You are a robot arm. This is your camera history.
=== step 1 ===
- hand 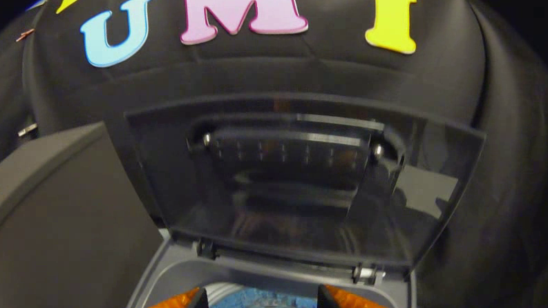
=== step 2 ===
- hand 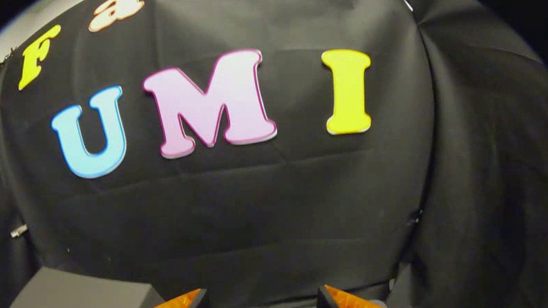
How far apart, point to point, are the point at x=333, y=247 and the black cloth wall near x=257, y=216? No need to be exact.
13 inches
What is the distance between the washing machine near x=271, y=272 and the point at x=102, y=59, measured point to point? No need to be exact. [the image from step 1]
Just about 36 inches.
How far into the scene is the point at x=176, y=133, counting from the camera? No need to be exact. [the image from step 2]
Approximately 25 inches.
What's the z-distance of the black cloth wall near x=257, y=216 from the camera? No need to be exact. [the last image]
27 inches.
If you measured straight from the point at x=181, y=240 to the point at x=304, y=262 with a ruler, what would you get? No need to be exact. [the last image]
About 19 inches apart.
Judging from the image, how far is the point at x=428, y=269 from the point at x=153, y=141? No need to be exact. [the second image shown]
Estimated: 45 inches.
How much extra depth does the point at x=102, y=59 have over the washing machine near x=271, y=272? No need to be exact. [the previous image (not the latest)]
Just about 13 inches.
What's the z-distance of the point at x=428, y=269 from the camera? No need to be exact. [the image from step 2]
26 inches.
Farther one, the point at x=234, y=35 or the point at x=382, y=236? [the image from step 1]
The point at x=234, y=35, I'd say.
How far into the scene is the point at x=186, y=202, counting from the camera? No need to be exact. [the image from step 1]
Around 10 inches.
